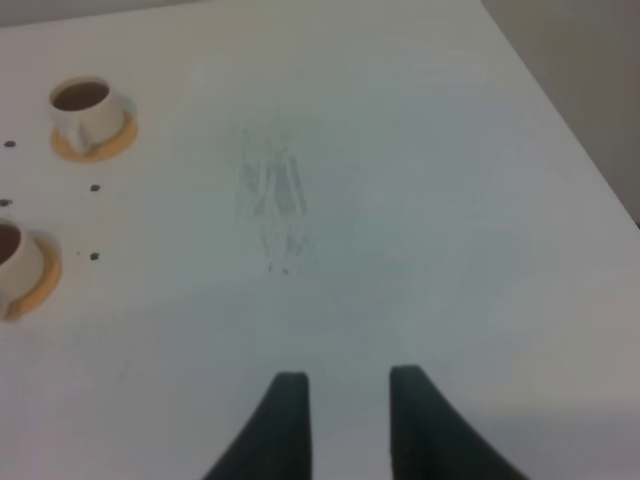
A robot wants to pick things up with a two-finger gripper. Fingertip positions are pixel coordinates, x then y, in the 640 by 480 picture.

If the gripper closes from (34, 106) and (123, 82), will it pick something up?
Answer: No

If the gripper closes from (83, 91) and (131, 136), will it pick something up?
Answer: Yes

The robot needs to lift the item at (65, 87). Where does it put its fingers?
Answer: [[43, 134], [135, 106]]

